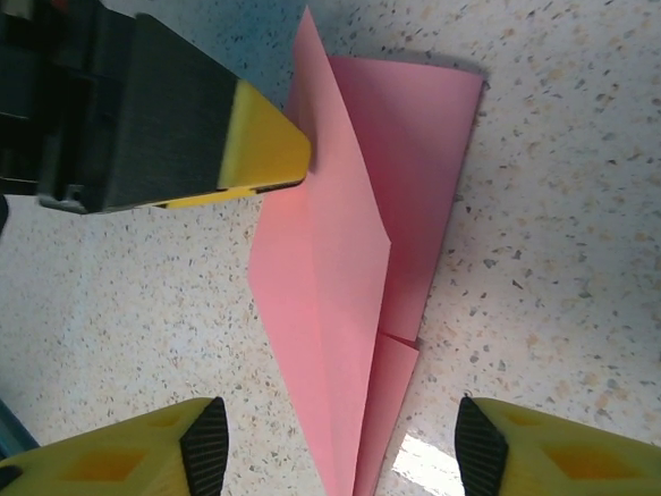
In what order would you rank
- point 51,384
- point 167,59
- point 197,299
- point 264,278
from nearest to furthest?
point 167,59 < point 264,278 < point 197,299 < point 51,384

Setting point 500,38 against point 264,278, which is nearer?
point 500,38

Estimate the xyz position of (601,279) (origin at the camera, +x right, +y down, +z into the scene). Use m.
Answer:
(0.085, 0.010, 0.137)

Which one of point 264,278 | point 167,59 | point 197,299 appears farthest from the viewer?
point 197,299

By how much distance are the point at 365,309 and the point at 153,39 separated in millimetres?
112

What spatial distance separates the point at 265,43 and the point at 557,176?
0.162 meters

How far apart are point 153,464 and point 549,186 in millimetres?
140

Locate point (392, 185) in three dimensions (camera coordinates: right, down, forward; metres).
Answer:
(0.026, -0.026, 0.183)

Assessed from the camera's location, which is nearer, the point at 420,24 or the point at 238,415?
the point at 420,24

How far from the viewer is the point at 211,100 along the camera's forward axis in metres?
0.138

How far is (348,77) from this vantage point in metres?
0.197

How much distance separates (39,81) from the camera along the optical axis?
123 mm

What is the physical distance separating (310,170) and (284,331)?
0.255ft

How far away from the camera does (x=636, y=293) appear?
0.432 ft

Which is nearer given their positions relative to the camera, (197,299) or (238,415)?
(238,415)

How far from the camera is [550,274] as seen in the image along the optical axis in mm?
146

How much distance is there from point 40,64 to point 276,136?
6.9cm

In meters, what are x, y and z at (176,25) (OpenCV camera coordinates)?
(-0.098, -0.141, 0.282)

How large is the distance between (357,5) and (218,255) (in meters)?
0.142

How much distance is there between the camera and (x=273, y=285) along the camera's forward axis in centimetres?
21.7

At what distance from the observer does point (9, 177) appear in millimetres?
130

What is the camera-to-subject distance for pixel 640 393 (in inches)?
5.08

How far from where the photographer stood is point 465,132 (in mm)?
166
